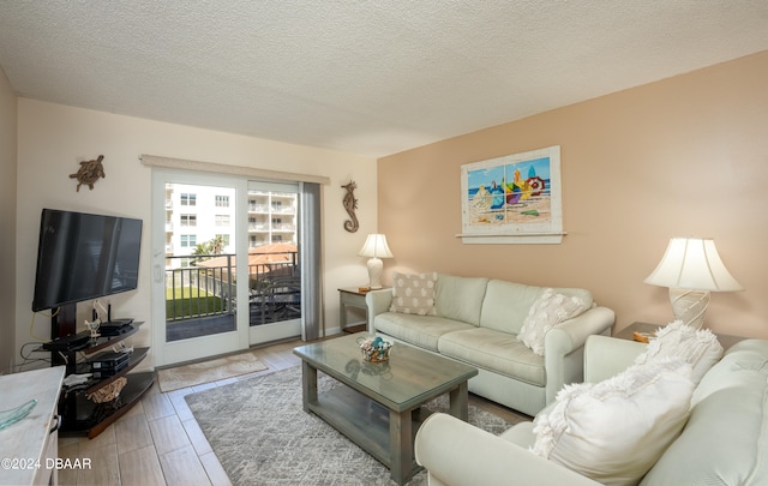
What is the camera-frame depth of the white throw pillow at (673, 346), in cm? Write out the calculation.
Edges: (649, 339), (717, 361)
Real size parallel to the image plane ≈ 29.2 cm
Apparent size = √((717 - 649)² + (361 - 339)²) = 71 px
Focal length ≈ 340 px
Distance = focal length · real size / apparent size = 340 · 29.2 / 71 = 139.8 cm
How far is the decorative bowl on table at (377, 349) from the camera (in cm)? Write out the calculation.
Edges: (358, 343), (393, 343)
Real size parallel to the image plane ≈ 23.9 cm
Apparent size = 393 - 358 = 35 px
Distance = focal length · real size / apparent size = 340 · 23.9 / 35 = 232.2 cm
